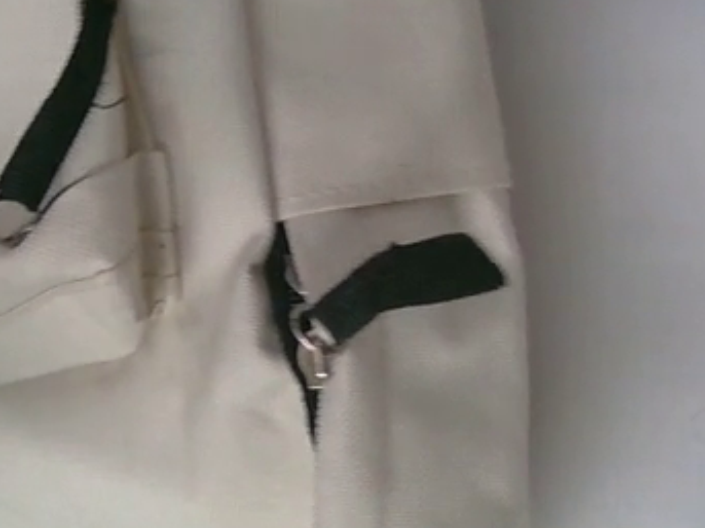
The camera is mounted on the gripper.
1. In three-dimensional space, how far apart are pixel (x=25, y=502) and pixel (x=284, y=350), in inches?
Close to 5.0 inches.
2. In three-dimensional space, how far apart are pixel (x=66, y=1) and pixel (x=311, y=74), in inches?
Close to 2.3 inches.
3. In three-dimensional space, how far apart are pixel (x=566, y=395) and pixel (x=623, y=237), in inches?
Close to 1.8 inches.
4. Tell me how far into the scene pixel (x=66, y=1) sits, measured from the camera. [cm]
Its depth is about 17.6 centimeters.
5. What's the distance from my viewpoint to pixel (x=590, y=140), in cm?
The depth is 21.9 centimeters.
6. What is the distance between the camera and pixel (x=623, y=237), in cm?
Depth: 21.7 centimeters.
